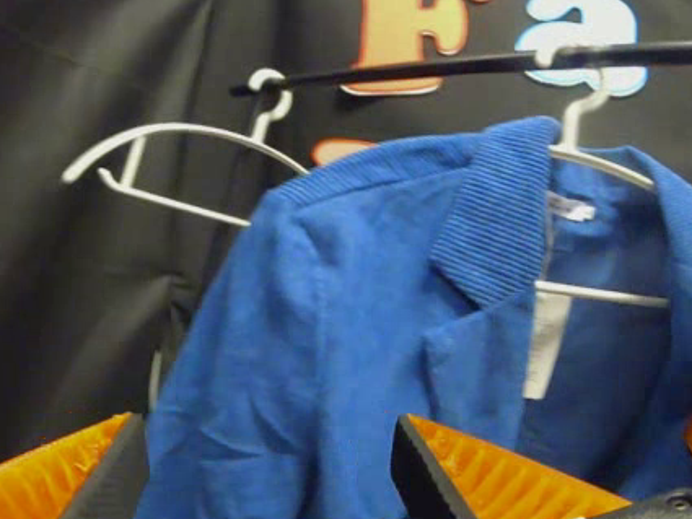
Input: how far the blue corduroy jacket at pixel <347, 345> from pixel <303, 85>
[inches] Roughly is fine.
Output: That's roughly 13 in.
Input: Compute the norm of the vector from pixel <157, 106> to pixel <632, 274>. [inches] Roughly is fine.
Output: Roughly 35 in.
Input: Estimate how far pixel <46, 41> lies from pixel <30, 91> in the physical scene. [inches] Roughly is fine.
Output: It comes to 4 in.
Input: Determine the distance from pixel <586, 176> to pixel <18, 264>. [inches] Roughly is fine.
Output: Best guess: 29 in.
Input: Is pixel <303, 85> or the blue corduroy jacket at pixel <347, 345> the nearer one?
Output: It looks like the blue corduroy jacket at pixel <347, 345> is nearer.
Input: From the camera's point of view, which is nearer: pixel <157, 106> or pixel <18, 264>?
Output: Pixel <18, 264>.
